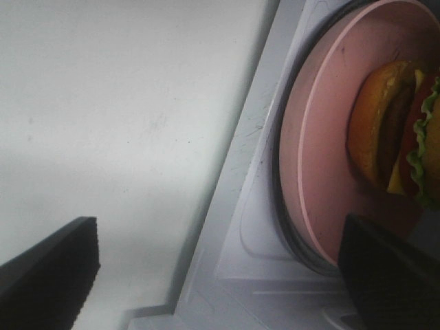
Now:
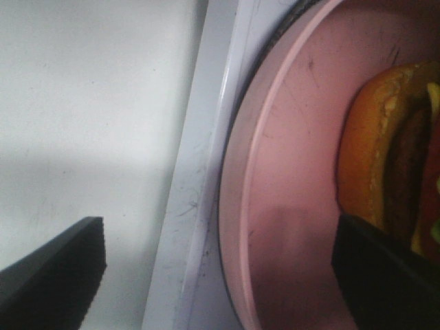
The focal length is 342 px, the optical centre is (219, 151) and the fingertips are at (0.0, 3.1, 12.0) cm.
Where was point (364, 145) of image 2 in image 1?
[371, 105]
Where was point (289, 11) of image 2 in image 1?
[334, 13]
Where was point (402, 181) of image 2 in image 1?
[392, 129]
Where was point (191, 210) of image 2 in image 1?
[257, 131]
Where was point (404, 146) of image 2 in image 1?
[396, 108]
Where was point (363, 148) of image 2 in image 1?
[370, 107]
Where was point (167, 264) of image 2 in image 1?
[234, 166]
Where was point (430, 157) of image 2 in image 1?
[411, 112]
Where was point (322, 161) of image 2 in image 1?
[340, 116]
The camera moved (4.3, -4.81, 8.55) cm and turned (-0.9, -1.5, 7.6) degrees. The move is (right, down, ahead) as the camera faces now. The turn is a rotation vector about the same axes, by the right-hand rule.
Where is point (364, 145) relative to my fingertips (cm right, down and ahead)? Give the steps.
Same point in image 1: (371, 105)
Lens distortion: small
With the camera's turn undone = (371, 105) rotated by (0.9, 1.5, -7.6) degrees = (374, 78)
Parallax in y = 78 - 145 = -67 px
Pixels from centre = 78 - 151 = -73 px
Depth = (focal length × move down - pixels from centre × move ahead) / parallax = (342 × (-4.81) - (-73) × 8.55) / (-67) = (-1645.02 - (-624.15)) / (-67) = -1020.87 / (-67) = 15.2 cm
Right of the camera = (x - centre x) × depth / focal length = (364 - 219) × 15.2 / 342 = 6.4 cm
Down from the camera = (y - centre y) × depth / focal length = (145 - 151) × 15.2 / 342 = -0.3 cm
Offset = (right, down, depth) - fingertips = (6.4, -0.3, 15.2) - (0.0, 3.1, 12.0) = (6.4, -3.4, 3.2) cm
Between the fingers? no
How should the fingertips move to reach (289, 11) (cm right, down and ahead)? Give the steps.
Same point in image 1: (334, 13)
Lens distortion: small
With the camera's turn undone = (334, 13) rotated by (0.9, 1.5, -7.6) degrees = (325, -9)
Parallax in x = 325 - 289 = 36 px
Pixels from centre = 325 - 219 = 106 px
Depth = (focal length × move right - pixels from centre × move ahead) / parallax = (342 × 4.3 - 106 × 8.55) / 36 = (1470.6 - 906.3) / 36 = 564.3 / 36 = 15.7 cm
Right of the camera = (x - centre x) × depth / focal length = (289 - 219) × 15.7 / 342 = 3.2 cm
Down from the camera = (y - centre y) × depth / focal length = (11 - 151) × 15.7 / 342 = -6.4 cm
Offset = (right, down, depth) - fingertips = (3.2, -6.4, 15.7) - (0.0, 3.1, 12.0) = (3.2, -9.5, 3.7) cm
Between the fingers? no
